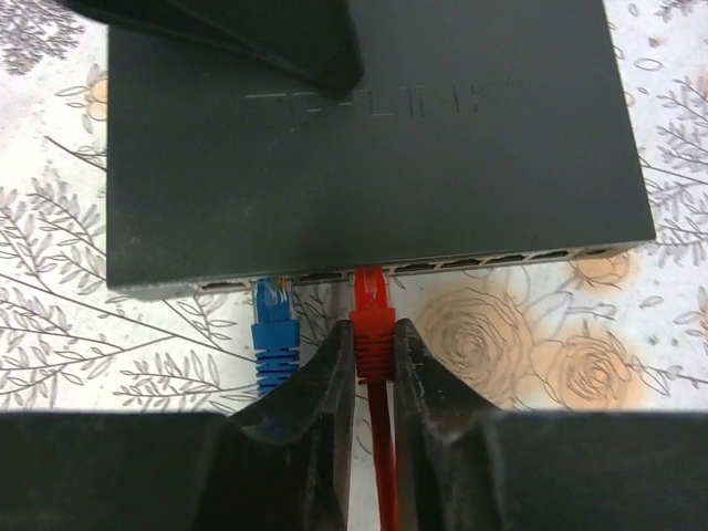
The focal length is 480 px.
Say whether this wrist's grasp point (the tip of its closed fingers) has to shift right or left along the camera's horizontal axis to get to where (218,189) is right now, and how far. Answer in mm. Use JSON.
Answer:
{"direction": "left", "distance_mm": 44}

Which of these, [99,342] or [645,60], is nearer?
[99,342]

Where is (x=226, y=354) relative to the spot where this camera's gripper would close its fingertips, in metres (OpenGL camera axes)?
(-0.046, -0.008, -0.004)

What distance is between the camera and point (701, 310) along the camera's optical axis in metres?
0.159

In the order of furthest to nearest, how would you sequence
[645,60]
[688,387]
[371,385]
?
[645,60], [688,387], [371,385]

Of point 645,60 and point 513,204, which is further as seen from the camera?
point 645,60

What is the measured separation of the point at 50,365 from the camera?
0.151 m

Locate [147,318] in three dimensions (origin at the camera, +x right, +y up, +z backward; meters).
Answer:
(-0.065, -0.017, -0.155)

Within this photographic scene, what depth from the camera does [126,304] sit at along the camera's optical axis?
0.155 m

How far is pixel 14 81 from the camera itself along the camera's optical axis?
170 mm

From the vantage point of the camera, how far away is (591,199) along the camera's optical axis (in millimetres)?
138

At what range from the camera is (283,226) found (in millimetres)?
134

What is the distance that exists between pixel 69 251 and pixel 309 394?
0.374 ft

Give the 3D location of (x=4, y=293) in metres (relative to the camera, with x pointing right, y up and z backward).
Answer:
(-0.110, -0.009, -0.155)

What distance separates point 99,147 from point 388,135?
0.100m

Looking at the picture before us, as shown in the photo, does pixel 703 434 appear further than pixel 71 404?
No

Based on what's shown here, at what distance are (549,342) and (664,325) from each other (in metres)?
0.042

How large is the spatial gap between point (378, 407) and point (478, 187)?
0.226ft

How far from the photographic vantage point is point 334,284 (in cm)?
15.8

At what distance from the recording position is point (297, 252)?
0.133 meters

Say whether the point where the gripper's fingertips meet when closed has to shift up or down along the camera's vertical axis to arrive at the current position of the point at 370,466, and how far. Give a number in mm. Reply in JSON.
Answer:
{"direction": "down", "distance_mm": 42}

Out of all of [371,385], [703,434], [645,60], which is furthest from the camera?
[645,60]

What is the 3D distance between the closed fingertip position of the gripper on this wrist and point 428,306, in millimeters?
21

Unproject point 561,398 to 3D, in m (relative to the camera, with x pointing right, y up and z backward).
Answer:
(0.068, -0.043, -0.152)

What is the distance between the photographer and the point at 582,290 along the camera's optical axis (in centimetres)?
16.0
